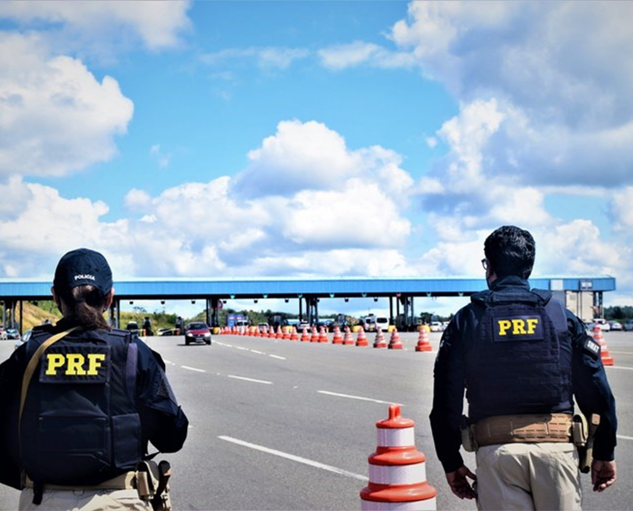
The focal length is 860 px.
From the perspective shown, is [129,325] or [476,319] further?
[129,325]

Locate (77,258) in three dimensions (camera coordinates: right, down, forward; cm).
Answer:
(-105, 1, 377)

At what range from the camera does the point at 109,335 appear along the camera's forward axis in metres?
3.72

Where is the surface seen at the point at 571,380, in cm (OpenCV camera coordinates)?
(123, 60, 413)

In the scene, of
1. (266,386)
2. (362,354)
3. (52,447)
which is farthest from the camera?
(362,354)

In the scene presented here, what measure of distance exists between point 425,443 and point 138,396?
24.3ft

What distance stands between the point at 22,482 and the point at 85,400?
496 millimetres

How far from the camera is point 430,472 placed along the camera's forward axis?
8984 mm

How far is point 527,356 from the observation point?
13.3 feet

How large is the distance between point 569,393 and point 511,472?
1.64 feet

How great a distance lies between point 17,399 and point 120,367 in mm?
481

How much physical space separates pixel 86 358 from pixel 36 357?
0.76ft

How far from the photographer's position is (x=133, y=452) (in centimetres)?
366

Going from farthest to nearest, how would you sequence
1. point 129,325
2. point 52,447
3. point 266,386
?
point 129,325 > point 266,386 > point 52,447

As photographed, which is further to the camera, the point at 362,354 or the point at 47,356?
the point at 362,354

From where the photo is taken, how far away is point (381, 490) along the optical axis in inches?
183

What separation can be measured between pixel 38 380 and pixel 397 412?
2.04 m

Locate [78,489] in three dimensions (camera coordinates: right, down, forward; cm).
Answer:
(-100, 99, 361)

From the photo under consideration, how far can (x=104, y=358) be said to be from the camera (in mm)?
3637

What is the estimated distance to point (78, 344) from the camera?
145 inches

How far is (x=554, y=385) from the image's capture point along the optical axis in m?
4.02

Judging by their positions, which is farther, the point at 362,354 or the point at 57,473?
the point at 362,354

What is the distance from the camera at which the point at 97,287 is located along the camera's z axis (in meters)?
3.74
